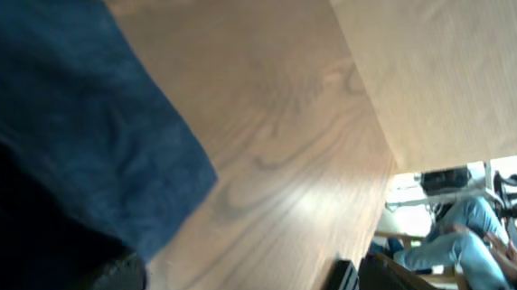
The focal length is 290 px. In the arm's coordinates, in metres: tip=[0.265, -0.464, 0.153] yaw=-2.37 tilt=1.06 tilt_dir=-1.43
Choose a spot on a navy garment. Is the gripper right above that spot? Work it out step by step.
Navy garment: at (64, 99)
Where the gripper would land: (85, 261)
Offset right in the picture ≈ -0.035 m
Offset up in the picture ≈ 0.108 m
Picture right, in the arm's axes = (cos(yaw), sin(yaw)) = (cos(-2.37), sin(-2.37)) = (-0.717, -0.697)
Picture up, in the arm's axes = (-sin(yaw), cos(yaw)) = (0.697, -0.717)
Move = offset right × picture right + offset up × picture up = -0.035 × (-0.717, -0.697) + 0.108 × (0.697, -0.717) = (0.100, -0.053) m
Goal = tip + move = (0.265, -0.464) + (0.100, -0.053) = (0.365, -0.517) m
Length of the move = √(0.100² + (-0.053)²) = 0.113 m
Lined up (within 0.02 m)? 0.113 ≥ 0.02, so no
